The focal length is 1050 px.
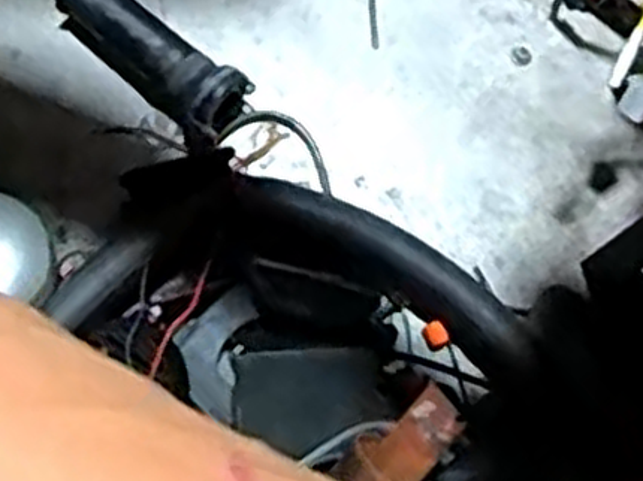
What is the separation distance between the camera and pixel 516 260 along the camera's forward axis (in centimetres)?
63.4

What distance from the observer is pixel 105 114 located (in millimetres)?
645

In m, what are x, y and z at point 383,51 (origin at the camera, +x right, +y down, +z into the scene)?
(0.040, -0.121, 0.668)

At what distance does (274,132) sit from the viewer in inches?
25.44

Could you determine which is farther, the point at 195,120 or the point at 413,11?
the point at 413,11

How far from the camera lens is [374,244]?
23.69 inches

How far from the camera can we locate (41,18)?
2.154 ft

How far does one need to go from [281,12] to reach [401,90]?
9.2 centimetres

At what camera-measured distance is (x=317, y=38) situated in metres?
0.667

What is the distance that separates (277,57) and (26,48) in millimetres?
159

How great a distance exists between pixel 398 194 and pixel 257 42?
0.132 meters

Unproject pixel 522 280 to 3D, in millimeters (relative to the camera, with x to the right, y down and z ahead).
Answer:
(119, 23, 630)

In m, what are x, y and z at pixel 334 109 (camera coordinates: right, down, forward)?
(0.008, -0.082, 0.655)

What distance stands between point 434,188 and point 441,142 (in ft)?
0.103

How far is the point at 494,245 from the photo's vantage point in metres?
0.635

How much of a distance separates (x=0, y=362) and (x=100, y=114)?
0.473 metres

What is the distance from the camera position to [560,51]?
0.670m

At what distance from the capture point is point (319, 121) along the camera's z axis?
652 millimetres
